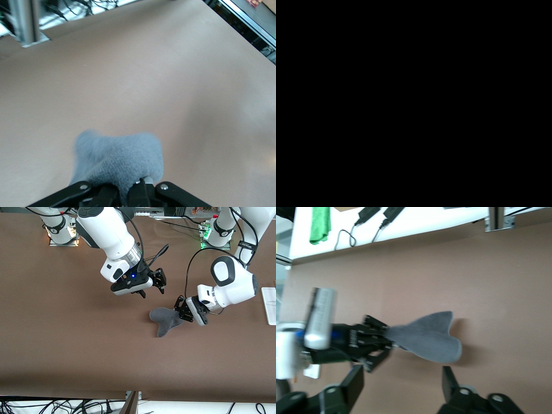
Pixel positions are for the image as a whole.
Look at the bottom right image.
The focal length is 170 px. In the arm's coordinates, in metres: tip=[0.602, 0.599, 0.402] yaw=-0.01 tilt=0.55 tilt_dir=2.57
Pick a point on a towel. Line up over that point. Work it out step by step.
Towel: pixel (431, 338)
Spot straight below the gripper: (460, 352)
Gap right in the image ≈ -0.058 m
Gap up in the image ≈ 0.032 m
Image right, in the arm's axes = (cos(yaw), sin(yaw)) = (cos(-0.01), sin(-0.01)) = (1.000, -0.010)
Image up, in the arm's axes = (-sin(yaw), cos(yaw)) = (0.010, 1.000)
Move = gap right · image right + gap up · image up = -0.058 · (1.000, -0.010) + 0.032 · (0.010, 1.000) = (-0.058, 0.033) m
Target = tip + move = (0.602, 0.599) + (-0.058, 0.033) = (0.544, 0.632) m
Length of the move = √((-0.058)² + 0.033²) = 0.067 m
Already lined up (within 0.02 m)? 0.067 ≥ 0.02, so no
